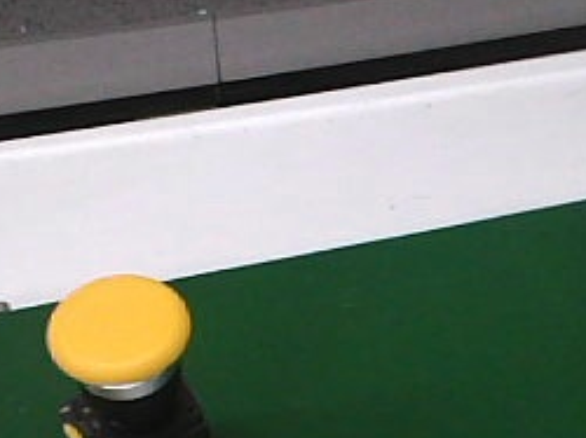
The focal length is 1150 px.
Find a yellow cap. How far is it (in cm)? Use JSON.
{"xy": [120, 331], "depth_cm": 30.2}
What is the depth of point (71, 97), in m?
0.577
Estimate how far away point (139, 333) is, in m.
0.301
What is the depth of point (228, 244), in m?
0.529
